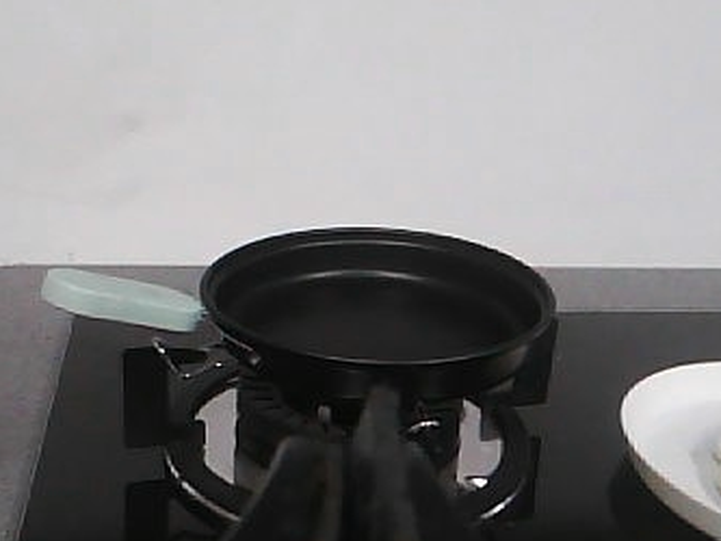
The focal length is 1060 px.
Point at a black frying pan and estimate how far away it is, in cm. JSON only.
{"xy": [332, 310], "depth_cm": 54.3}
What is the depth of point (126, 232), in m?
0.752
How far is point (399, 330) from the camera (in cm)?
53.0
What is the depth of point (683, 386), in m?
0.573
